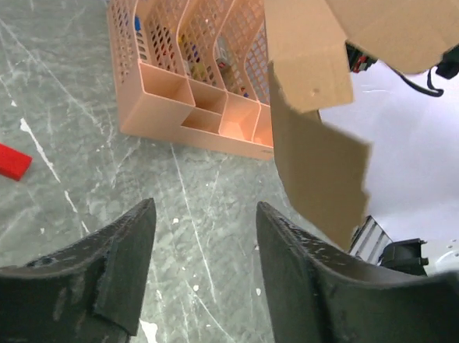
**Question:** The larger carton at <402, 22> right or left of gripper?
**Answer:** right

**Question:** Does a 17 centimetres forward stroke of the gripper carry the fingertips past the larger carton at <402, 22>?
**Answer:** yep

